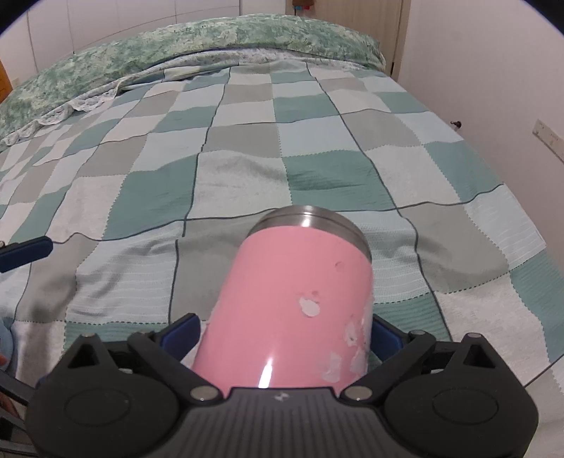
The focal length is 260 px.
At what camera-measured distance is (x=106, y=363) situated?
2.46 inches

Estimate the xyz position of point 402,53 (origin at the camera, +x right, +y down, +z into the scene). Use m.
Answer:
(0.935, -1.580, 1.446)

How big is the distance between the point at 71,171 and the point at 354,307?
432 mm

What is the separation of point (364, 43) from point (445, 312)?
2.874 ft

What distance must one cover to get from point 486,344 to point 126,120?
0.563 metres

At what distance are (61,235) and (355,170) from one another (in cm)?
33.8

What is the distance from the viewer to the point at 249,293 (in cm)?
9.6

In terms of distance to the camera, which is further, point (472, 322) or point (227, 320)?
point (472, 322)

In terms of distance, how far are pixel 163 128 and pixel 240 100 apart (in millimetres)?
153

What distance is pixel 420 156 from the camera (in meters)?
0.288

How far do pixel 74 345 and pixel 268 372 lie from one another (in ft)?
0.229

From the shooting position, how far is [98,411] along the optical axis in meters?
0.041

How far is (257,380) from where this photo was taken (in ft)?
0.253

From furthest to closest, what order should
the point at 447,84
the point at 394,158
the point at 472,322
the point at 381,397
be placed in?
1. the point at 447,84
2. the point at 394,158
3. the point at 472,322
4. the point at 381,397

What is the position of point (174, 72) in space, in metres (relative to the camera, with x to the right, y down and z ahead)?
(-0.280, -0.469, 0.512)

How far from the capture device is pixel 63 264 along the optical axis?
0.191 m

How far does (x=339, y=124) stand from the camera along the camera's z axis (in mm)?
338

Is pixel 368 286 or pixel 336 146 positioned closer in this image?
pixel 368 286

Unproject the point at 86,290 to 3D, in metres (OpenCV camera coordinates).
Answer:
(-0.167, 0.031, 0.176)

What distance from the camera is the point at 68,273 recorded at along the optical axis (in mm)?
184

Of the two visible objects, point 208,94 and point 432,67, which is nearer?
point 208,94

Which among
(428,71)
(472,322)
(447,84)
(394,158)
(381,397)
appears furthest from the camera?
(428,71)

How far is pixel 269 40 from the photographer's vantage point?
1.757ft
